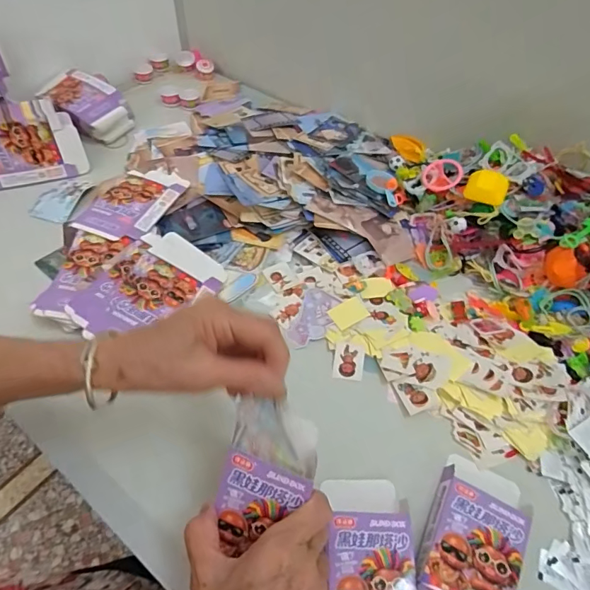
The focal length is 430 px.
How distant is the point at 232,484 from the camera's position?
313mm

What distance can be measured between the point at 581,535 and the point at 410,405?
0.17 m

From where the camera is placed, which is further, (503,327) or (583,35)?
(583,35)

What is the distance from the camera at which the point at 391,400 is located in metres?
0.44

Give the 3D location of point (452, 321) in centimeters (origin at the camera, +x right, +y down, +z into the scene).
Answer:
(17.5, 3.0, 48.4)

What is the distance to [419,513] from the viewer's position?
381 millimetres

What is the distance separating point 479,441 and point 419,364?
0.09m

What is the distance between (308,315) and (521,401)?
0.746 feet

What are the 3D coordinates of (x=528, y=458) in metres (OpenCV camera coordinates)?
(0.214, 0.150, 0.399)

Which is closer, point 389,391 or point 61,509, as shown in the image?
point 389,391

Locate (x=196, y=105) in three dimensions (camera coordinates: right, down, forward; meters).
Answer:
(-0.173, -0.332, 0.764)

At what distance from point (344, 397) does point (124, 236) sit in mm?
318

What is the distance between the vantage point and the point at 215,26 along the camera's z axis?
2.577 feet

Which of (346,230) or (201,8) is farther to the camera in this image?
(201,8)

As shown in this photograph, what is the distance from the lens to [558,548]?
35.5cm

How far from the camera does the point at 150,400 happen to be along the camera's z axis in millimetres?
430

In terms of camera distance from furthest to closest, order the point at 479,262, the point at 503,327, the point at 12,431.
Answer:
the point at 12,431 > the point at 479,262 > the point at 503,327

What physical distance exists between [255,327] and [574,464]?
1.076 ft

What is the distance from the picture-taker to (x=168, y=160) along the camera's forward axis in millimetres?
632

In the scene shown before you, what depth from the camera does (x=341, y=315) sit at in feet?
1.60

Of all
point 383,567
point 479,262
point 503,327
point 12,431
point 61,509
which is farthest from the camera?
point 12,431

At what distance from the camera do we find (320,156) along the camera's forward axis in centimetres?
62.4

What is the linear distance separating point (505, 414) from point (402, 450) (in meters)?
0.10
